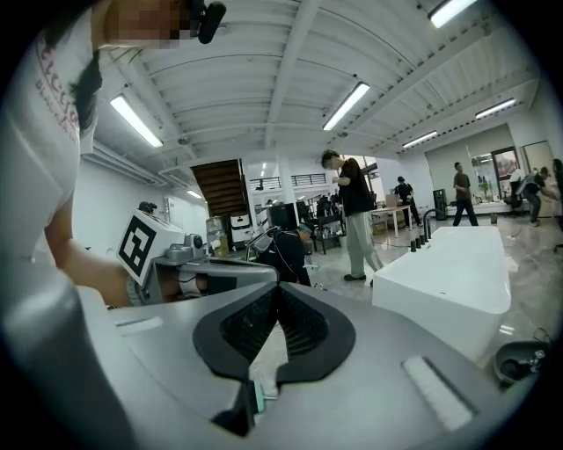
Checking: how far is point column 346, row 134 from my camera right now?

2.21 metres

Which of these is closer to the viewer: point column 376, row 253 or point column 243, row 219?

point column 376, row 253

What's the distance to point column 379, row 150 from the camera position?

3.63 metres

